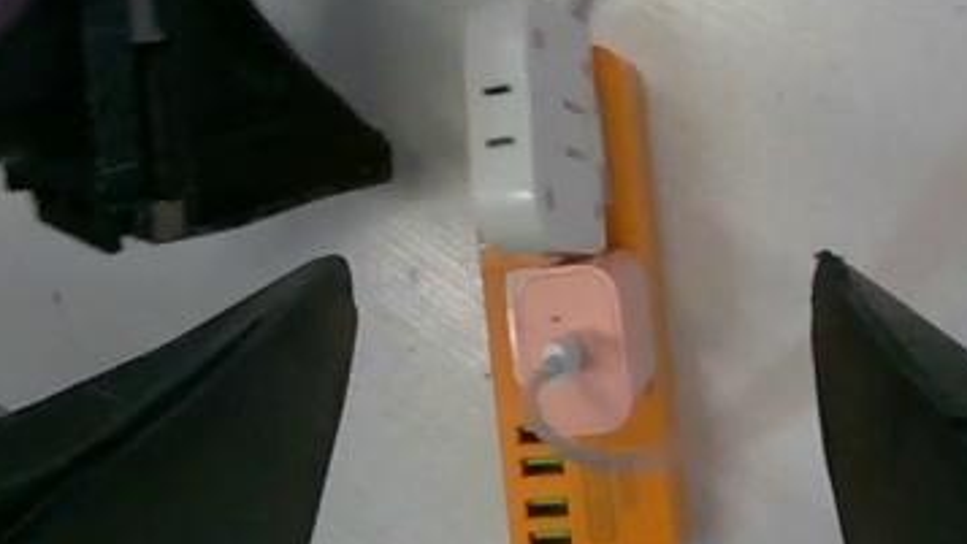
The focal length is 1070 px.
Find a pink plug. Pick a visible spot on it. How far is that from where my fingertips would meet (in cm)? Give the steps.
Where the fingertips would meet: at (577, 283), depth ~ 14.9 cm
Pink plug: at (583, 318), depth ~ 26.5 cm
Ahead = object depth - fingertip depth = 26.5 - 14.9 = 11.6 cm
Right of the fingertips ~ -0.3 cm
Down from the fingertips ~ 2.3 cm
Distance = sqrt(ahead**2 + right**2 + down**2) = sqrt(11.6**2 + (-0.3)**2 + 2.3**2) = 11.8 cm
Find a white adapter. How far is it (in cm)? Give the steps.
Position in the image: (534, 136)
Edges: (525, 1), (543, 252)
Size in the image = sqrt((543 - 525)**2 + (252 - 1)**2) = 252 px
Physical size ~ 6.1 cm
Distance = focal length * physical size / size in the image = 1070 * 6.1 / 252 = 25.9 cm
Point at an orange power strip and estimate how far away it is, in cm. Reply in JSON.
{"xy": [589, 529], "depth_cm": 30.6}
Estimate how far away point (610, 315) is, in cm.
26.4
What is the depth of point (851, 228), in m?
0.32
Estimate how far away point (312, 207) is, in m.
0.35
